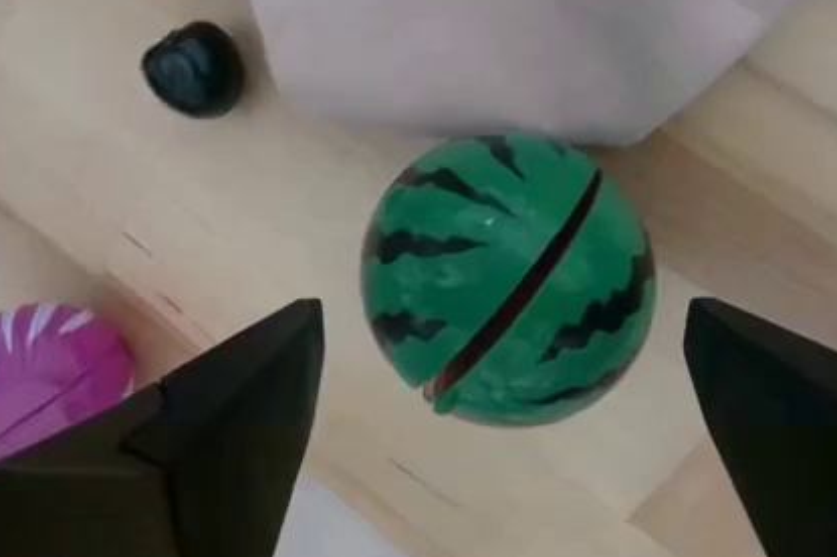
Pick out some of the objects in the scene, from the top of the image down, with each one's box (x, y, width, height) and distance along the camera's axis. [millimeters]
1. small black object: [141, 22, 105, 97]; 172 mm
2. green toy watermelon: [361, 135, 294, 291]; 122 mm

